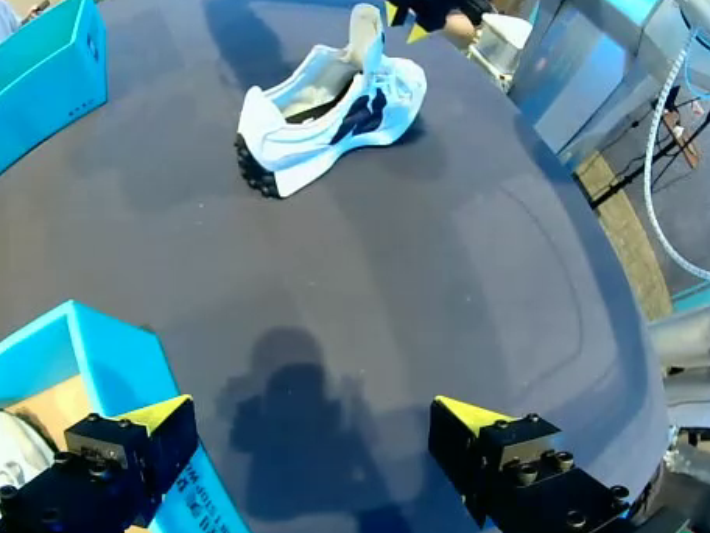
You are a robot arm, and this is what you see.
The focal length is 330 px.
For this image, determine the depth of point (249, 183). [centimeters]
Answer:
approximately 35.2 centimeters
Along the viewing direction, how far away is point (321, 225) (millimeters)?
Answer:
approximately 354 millimeters
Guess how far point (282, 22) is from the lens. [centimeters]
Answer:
approximately 49.4 centimeters
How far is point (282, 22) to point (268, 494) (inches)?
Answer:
approximately 28.8 inches
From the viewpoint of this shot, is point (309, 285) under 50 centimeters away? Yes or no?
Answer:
yes
